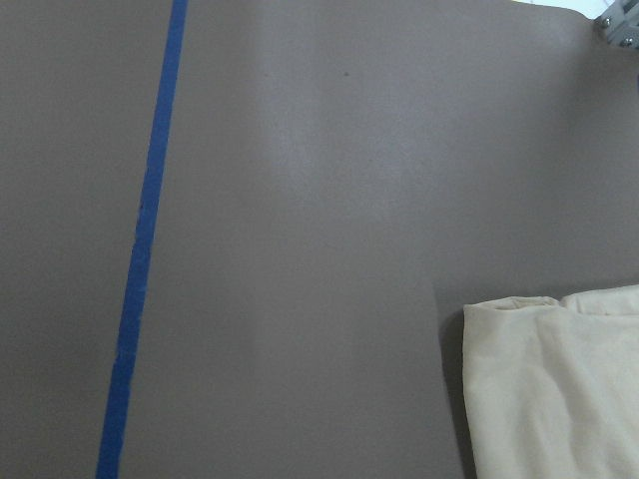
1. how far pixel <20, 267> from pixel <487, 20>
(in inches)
15.3
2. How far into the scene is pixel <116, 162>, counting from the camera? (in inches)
10.5
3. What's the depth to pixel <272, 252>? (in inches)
10.7
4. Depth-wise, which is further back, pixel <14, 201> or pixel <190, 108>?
pixel <190, 108>
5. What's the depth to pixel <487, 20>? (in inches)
15.4
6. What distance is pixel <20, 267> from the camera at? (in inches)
9.3
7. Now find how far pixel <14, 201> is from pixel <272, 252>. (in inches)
5.5
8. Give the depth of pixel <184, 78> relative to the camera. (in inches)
11.7
